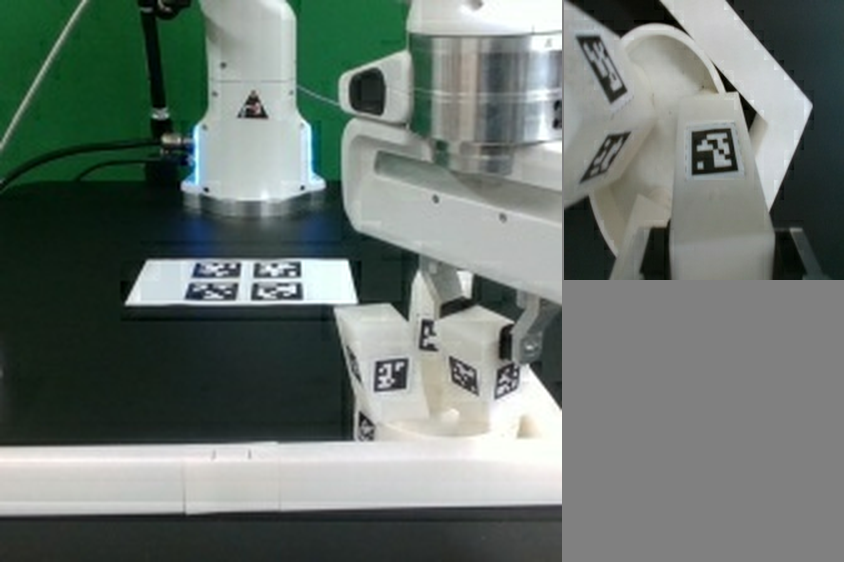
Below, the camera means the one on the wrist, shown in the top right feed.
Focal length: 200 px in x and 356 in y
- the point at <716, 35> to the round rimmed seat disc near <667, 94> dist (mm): 47
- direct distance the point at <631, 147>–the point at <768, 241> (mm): 91
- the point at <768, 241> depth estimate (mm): 66
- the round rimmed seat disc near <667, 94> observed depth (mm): 145
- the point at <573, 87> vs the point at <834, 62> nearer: point at <573, 87>
